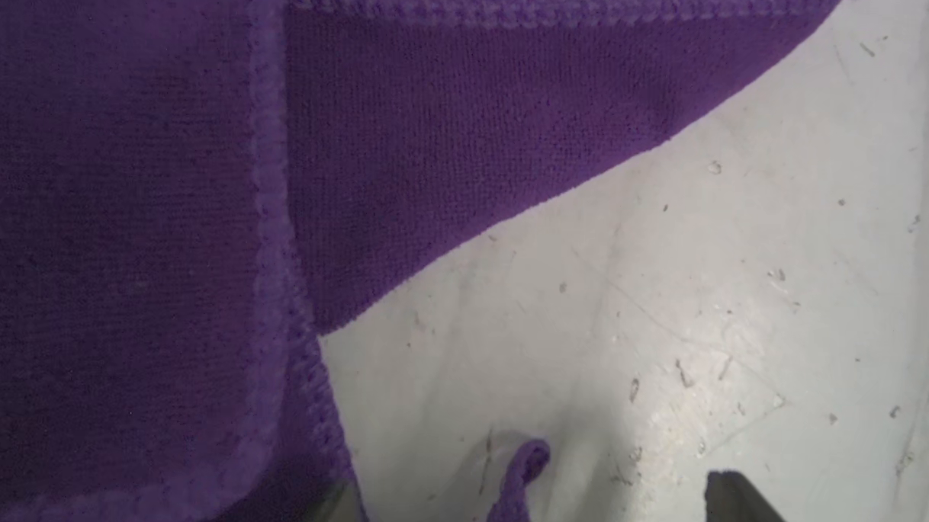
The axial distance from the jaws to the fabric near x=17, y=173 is 0.7 in.
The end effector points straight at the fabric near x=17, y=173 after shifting 3.3 in left and 2.1 in up.
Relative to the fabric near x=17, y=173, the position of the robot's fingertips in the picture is lower.
